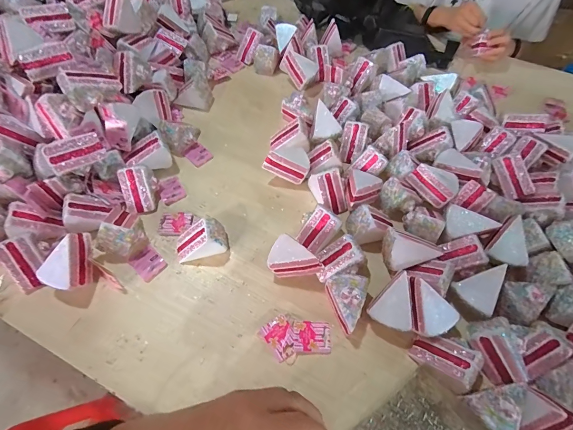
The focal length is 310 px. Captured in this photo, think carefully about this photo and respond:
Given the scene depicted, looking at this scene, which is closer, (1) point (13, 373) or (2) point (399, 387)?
(2) point (399, 387)

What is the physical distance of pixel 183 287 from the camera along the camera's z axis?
1.780ft

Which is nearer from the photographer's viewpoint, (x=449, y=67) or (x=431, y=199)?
(x=431, y=199)

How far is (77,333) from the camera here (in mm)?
503

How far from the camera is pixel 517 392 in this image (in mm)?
425

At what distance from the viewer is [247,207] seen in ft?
2.076

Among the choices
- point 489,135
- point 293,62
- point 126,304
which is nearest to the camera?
point 126,304

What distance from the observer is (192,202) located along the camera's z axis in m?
0.636

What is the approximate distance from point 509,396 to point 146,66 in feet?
3.028

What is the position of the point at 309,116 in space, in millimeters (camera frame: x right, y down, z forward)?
(53, -233, 723)

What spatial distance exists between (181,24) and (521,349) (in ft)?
3.488

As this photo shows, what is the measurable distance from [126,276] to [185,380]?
0.696 ft

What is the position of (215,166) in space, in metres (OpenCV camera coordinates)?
(-0.160, -0.109, 0.694)

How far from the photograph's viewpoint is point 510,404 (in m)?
0.411

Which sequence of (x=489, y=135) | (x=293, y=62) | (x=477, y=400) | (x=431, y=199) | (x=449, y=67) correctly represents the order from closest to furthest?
(x=477, y=400) → (x=431, y=199) → (x=489, y=135) → (x=293, y=62) → (x=449, y=67)

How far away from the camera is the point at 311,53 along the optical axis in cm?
88.5

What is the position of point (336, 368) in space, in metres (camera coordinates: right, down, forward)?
(0.079, 0.244, 0.486)

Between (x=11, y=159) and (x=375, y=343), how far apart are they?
725mm

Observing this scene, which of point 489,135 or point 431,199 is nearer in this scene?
point 431,199

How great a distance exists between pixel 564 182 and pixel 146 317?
85.6 cm

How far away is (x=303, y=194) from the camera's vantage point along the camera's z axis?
657 millimetres

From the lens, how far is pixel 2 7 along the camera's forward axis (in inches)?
29.40

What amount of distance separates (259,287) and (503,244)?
43.8cm
